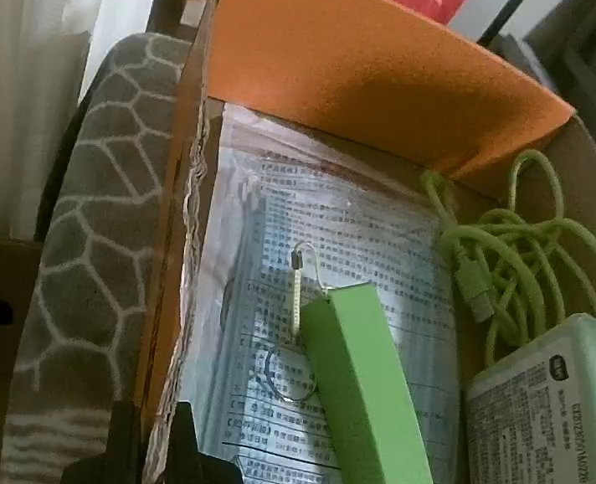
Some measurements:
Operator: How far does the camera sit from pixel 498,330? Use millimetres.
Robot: 258 mm.
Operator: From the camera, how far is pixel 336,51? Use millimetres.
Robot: 257 mm.
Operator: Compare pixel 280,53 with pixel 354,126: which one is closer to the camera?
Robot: Pixel 280,53.
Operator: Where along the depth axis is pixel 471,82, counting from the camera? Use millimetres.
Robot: 276 mm.
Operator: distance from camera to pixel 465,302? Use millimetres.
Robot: 257 mm.
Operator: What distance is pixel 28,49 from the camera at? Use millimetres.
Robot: 264 mm.
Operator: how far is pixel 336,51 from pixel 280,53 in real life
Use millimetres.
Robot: 30 mm.
